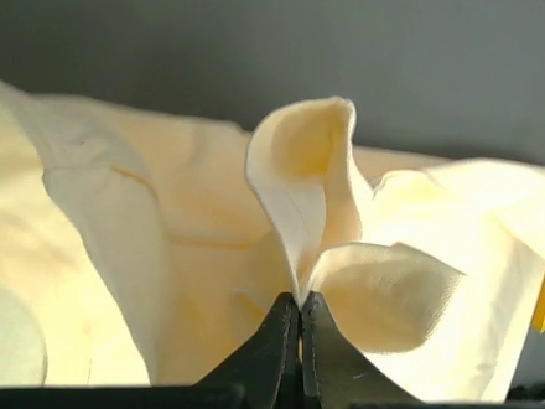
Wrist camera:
Of the spot at pixel (92, 320) and the spot at pixel (358, 161), the camera is farther from the spot at pixel (358, 161).
The direct distance between the spot at pixel (432, 340) and the spot at pixel (92, 320) works out to 36 cm.
The distance between the lens and the spot at pixel (431, 295) is 16 cm.
In camera coordinates, the spot at pixel (364, 363) has a depth of 9 cm.
Of the spot at pixel (432, 340) and the spot at pixel (358, 34), the camera is closer to the spot at pixel (358, 34).
The distance separating the spot at pixel (431, 295) and the spot at pixel (358, 161) is roughly 21 cm.
The spot at pixel (166, 83) sits 28 cm from the camera.
